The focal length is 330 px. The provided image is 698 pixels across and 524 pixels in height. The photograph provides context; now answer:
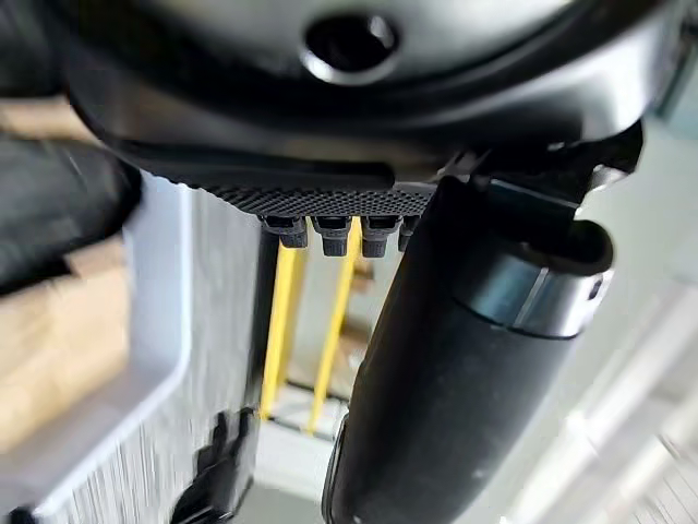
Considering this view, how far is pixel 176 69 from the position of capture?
0.04 meters

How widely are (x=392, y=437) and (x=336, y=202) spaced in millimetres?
59

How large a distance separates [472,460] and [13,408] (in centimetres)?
54.0

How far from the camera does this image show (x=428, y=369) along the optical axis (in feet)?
0.22

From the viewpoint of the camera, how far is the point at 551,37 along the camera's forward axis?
0.04 m

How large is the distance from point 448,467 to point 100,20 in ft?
0.32

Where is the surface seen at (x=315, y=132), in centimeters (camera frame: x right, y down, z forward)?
(-0.7, -2.2, 5.0)

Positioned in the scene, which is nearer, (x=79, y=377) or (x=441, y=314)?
(x=441, y=314)

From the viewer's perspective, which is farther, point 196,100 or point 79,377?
point 79,377

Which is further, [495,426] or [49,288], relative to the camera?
[49,288]

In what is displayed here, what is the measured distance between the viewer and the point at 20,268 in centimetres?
33.0

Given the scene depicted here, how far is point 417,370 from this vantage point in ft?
0.22

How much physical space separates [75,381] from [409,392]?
57.5cm

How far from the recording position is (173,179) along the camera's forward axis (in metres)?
0.06

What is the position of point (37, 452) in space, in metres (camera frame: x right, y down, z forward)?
(-0.400, 0.216, 0.398)

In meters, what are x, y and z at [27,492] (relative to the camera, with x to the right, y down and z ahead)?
(-0.380, 0.244, 0.362)

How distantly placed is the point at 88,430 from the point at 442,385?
0.57 metres

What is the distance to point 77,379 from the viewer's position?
45.9 centimetres

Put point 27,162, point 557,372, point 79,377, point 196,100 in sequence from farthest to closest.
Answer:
point 79,377
point 27,162
point 557,372
point 196,100

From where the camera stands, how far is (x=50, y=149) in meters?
0.32

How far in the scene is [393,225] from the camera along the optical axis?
13.3cm

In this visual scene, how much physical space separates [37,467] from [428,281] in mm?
562

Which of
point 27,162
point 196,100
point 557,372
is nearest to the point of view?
point 196,100
